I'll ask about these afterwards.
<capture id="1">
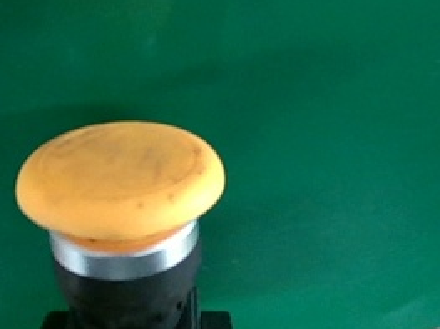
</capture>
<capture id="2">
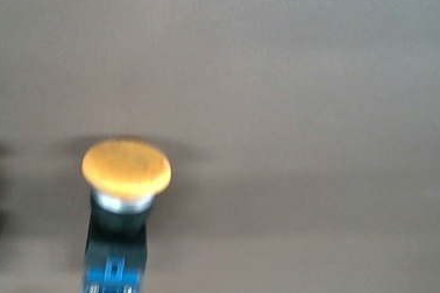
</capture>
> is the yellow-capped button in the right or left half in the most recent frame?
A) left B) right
A) left
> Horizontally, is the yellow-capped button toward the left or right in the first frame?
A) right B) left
B) left
